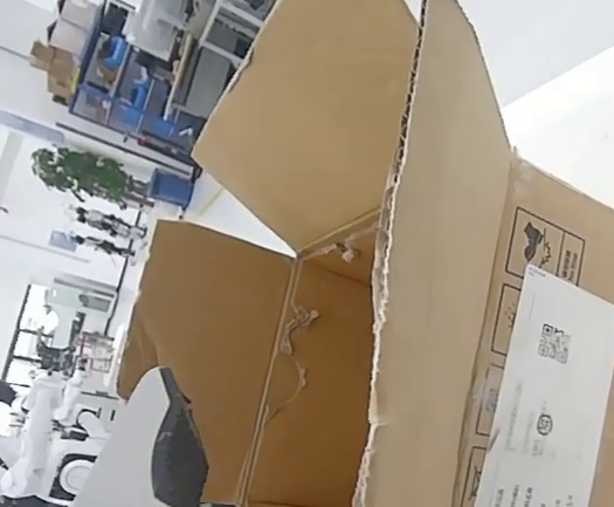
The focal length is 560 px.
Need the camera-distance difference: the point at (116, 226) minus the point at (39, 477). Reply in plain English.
Along the viewing axis, the point at (116, 226) lies beyond the point at (39, 477) by 5.78 m.

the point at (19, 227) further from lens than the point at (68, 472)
Yes.

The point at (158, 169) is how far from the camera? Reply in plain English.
The z-distance from the camera to the point at (158, 169) is 7.39 m.

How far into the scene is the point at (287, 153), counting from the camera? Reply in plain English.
From the look of it, the point at (287, 153) is 0.39 m from the camera.

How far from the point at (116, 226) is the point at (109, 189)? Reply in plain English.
Taking depth into account, the point at (109, 189) and the point at (116, 226) are 0.52 m apart.

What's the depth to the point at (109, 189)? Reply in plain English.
The camera depth at the point at (109, 189) is 7.63 m.

